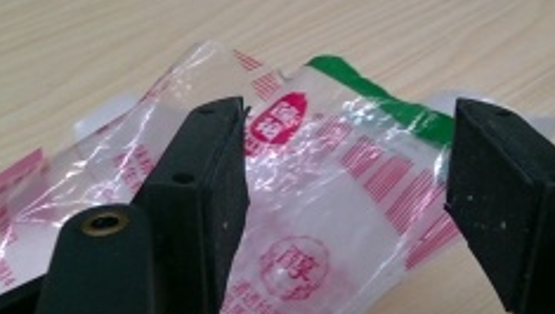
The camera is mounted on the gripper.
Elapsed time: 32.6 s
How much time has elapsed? The elapsed time is 32.6 seconds.
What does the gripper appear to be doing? Probably reaching to grasp a plastic wrapper
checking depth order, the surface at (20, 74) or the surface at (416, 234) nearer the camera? The surface at (416, 234).
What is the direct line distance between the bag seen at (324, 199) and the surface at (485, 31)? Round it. 7 inches.
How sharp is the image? Somewhat soft and low resolution
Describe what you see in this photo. Two black gripper fingers frame a crinkled, clear plastic bag or wrapper with pinkish-red printing and a green edge. It lies on a light wood-grain surface, and some whitish shapes are partly visible behind it.
